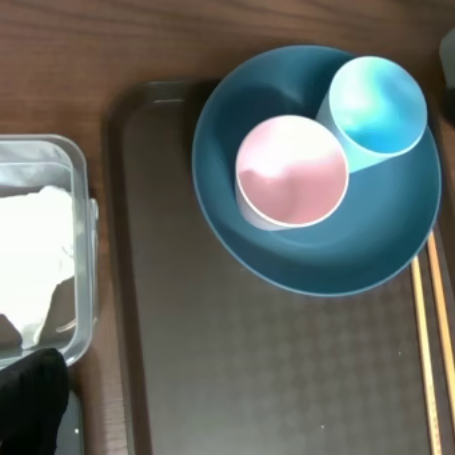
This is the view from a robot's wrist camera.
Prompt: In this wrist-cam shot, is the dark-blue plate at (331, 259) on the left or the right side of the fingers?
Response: Right, no doubt.

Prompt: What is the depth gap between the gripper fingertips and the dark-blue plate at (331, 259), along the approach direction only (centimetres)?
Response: That'd be 24.1 cm.

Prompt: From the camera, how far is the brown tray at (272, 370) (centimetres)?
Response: Depth: 34.5 cm.

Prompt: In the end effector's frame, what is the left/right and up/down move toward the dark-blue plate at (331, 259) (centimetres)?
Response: You'd move 4.8 cm to the right and 12.1 cm down.

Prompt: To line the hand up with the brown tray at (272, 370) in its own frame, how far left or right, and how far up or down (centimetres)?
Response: The sideways and vertical offset from the gripper's axis to the brown tray at (272, 370) is 0.1 cm to the left and 19.0 cm down.

